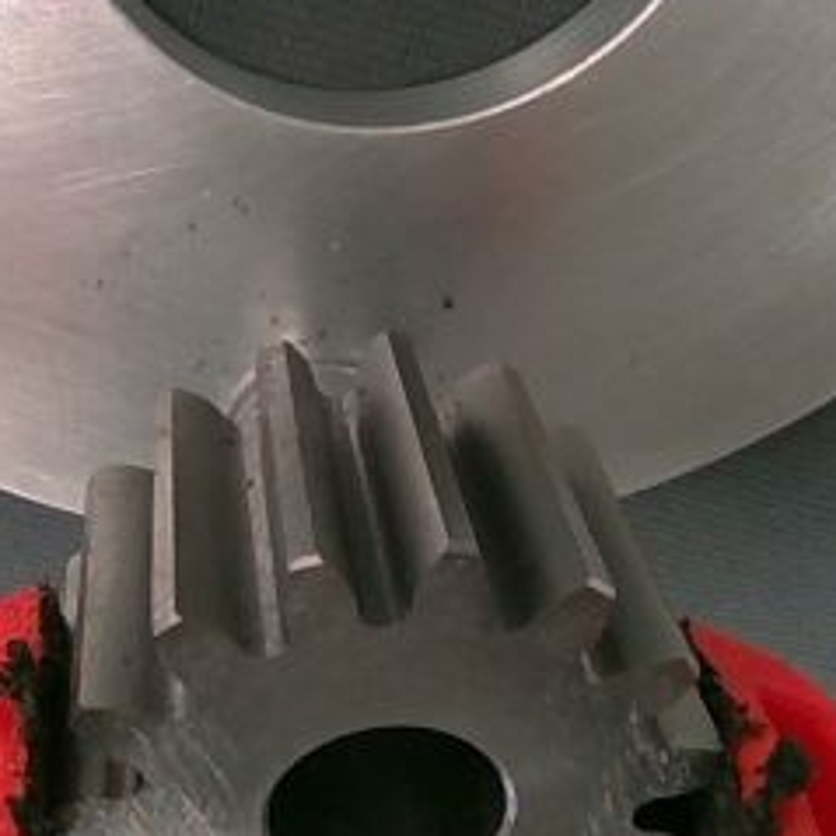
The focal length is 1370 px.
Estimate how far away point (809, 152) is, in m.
0.112
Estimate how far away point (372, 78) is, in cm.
11.1
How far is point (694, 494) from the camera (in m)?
0.137
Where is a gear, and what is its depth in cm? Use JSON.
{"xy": [386, 708], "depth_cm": 7.8}
